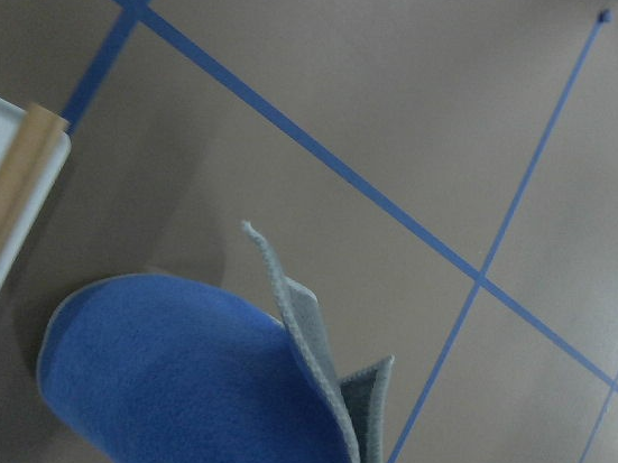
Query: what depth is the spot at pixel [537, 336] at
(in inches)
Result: Its depth is about 24.6in.
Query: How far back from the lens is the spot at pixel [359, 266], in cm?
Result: It's roughly 44.7cm from the lens.
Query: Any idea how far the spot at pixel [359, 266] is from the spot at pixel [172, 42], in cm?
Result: approx 23.1cm
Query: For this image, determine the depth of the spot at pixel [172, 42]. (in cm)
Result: About 32.5cm.
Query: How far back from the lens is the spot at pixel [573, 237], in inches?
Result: 24.6in from the camera.
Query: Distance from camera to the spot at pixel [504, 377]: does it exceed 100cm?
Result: nope
